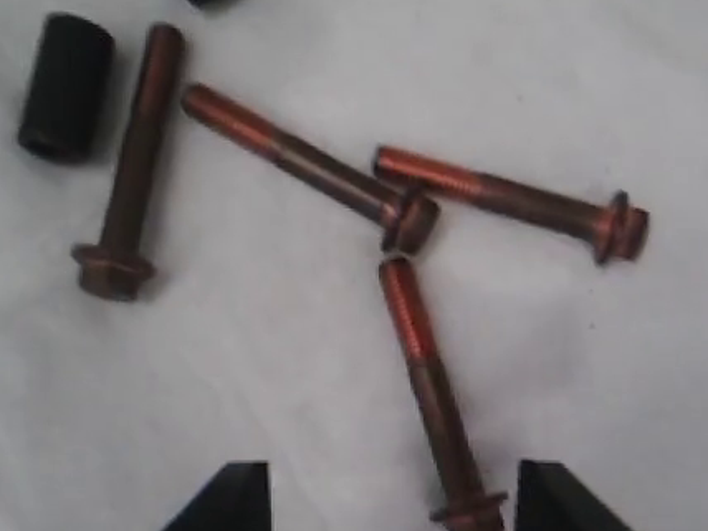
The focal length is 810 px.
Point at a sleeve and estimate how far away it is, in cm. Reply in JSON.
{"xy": [66, 83], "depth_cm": 18.3}
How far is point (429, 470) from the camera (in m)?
0.189
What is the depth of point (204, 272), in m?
0.191
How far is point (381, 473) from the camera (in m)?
0.189
